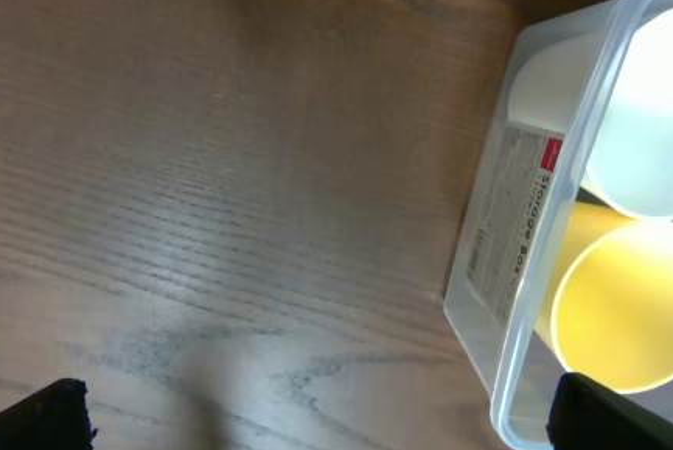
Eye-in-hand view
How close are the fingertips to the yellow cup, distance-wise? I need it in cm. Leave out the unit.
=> 20.6
